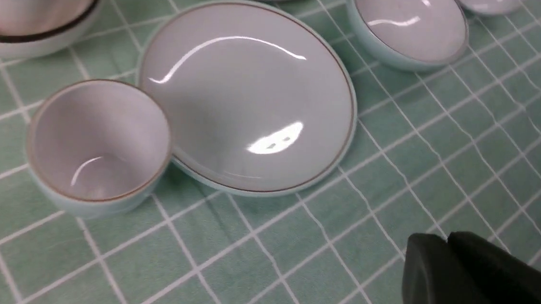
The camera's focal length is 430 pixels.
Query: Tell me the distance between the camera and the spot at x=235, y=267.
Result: 0.299 m.
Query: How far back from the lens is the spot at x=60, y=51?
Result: 0.328 m.
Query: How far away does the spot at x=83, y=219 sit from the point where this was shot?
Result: 0.282 m.
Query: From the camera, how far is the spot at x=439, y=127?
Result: 0.418 m.
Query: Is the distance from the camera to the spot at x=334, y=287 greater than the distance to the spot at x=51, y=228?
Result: Yes.
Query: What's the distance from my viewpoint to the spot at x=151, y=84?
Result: 0.321 m.
